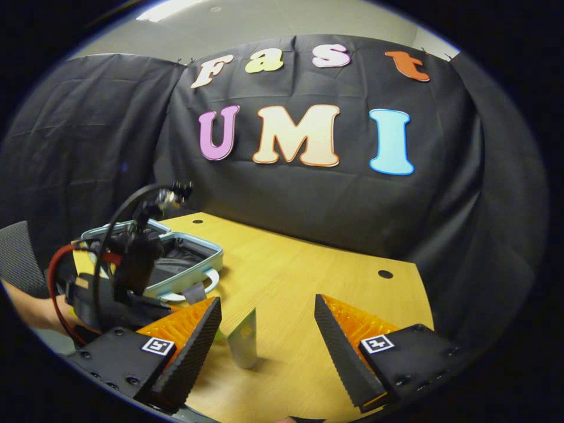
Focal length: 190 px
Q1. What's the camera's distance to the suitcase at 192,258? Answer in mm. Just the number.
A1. 508

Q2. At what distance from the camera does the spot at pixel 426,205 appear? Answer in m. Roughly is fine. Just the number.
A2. 0.57

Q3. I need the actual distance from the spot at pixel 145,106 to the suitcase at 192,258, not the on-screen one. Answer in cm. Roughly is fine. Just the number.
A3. 108

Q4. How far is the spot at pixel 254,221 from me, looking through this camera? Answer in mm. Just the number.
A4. 850

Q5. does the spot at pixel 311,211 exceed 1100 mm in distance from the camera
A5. no

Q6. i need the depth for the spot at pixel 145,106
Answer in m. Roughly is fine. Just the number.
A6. 0.74

